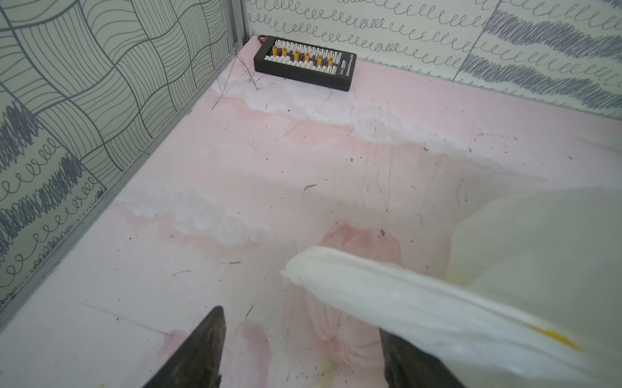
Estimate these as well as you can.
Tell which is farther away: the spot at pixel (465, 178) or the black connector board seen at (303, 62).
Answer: the black connector board seen at (303, 62)
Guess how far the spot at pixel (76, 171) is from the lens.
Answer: approx. 8.9 in
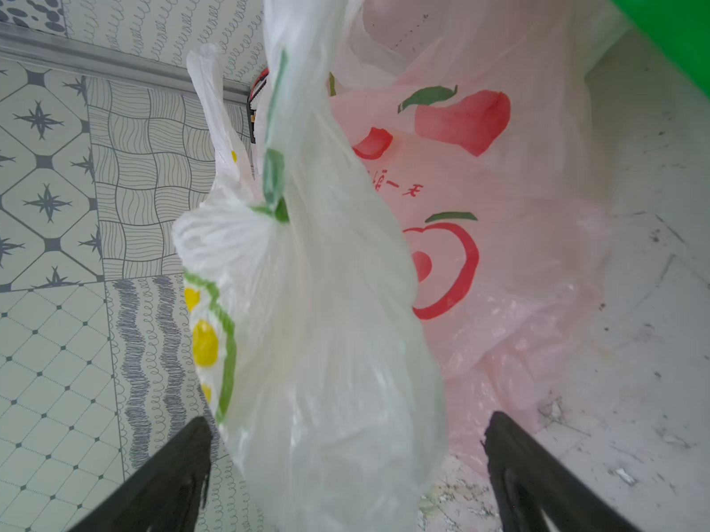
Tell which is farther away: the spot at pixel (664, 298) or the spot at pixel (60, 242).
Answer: the spot at pixel (60, 242)
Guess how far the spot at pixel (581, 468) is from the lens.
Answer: approx. 8.5 in
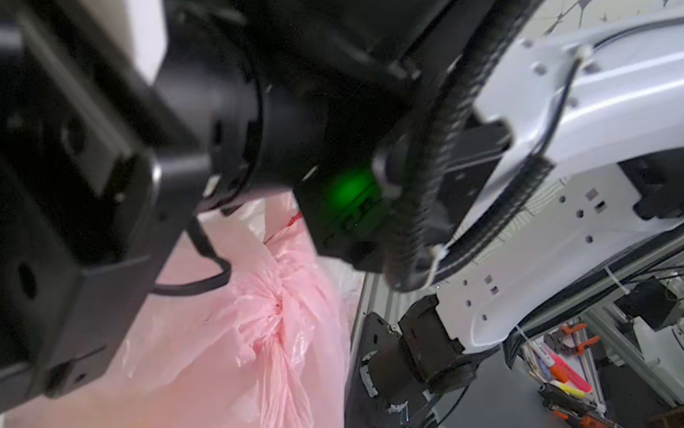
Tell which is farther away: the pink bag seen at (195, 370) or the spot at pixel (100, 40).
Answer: the pink bag seen at (195, 370)
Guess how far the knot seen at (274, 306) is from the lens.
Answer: approx. 10.7 in
